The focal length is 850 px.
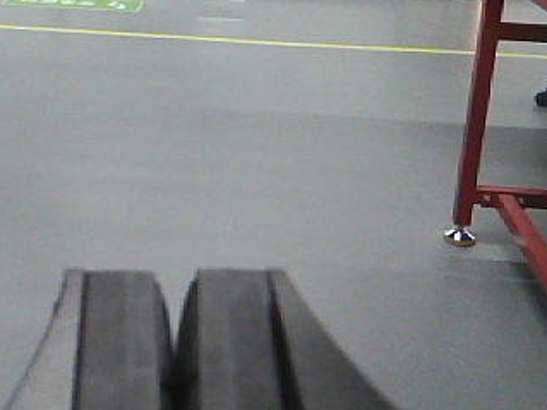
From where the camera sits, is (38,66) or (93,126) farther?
(38,66)

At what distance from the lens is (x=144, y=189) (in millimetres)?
2359

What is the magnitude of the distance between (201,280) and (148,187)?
90.05 inches

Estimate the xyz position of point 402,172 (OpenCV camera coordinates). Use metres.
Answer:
(0.382, -0.100, 2.601)

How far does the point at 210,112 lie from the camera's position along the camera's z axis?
2.966m

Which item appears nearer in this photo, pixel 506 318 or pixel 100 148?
pixel 506 318

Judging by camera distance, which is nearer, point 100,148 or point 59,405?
point 59,405

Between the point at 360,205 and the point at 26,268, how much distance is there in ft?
3.056

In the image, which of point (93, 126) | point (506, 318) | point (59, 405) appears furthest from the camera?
point (93, 126)

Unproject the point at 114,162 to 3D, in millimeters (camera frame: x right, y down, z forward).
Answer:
(-476, -125, 2510)

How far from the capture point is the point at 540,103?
328.2cm

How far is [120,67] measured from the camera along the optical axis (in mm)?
3371

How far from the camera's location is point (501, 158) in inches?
108.63

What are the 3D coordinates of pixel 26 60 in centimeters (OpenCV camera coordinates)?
(-101.9, -59.1, 338.6)

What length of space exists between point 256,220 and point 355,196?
337mm

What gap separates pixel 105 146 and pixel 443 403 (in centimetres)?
137.5

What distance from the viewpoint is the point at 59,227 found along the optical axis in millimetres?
2126

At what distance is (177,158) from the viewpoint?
2573 mm

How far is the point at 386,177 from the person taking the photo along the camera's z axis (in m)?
2.554

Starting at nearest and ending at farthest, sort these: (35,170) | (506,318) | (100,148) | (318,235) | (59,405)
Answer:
(59,405) < (506,318) < (318,235) < (35,170) < (100,148)

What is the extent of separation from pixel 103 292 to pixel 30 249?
198.5 centimetres

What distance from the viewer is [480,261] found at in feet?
7.030
